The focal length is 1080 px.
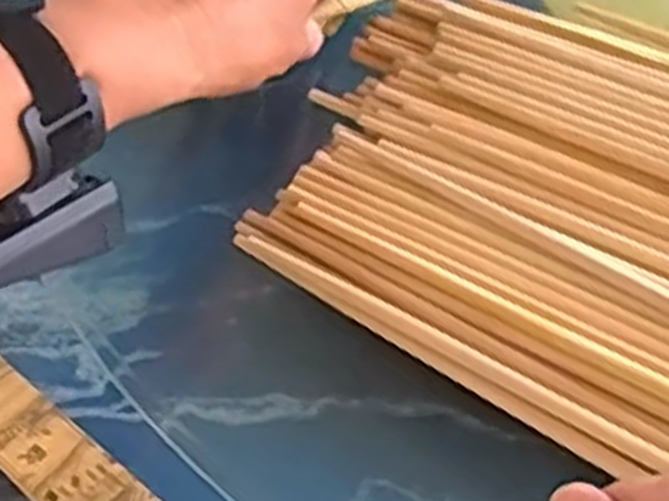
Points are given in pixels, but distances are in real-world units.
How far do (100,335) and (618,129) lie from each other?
0.249 meters

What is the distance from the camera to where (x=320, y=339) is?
46.9 cm

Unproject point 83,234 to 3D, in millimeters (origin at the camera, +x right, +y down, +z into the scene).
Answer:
(-100, -7, 421)

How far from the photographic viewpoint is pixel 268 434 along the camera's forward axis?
1.443ft

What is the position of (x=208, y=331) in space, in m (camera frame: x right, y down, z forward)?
(-0.056, 0.036, 0.473)

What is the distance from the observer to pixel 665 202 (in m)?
0.491

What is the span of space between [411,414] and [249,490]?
0.074 meters

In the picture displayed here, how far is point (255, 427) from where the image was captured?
442 mm

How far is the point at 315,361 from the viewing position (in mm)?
462

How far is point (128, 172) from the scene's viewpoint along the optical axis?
0.568 meters

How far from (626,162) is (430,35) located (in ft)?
0.365

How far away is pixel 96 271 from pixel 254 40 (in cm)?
12.6

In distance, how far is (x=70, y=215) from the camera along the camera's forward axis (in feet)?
1.355

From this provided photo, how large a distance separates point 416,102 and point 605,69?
9.4 centimetres

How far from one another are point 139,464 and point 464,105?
221 millimetres

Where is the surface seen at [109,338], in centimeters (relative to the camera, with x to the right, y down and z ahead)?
(-10.0, 3.9, 46.8)

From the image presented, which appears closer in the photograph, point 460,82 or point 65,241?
point 65,241

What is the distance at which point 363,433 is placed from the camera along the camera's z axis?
0.441 meters

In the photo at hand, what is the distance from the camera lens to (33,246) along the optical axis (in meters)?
0.406
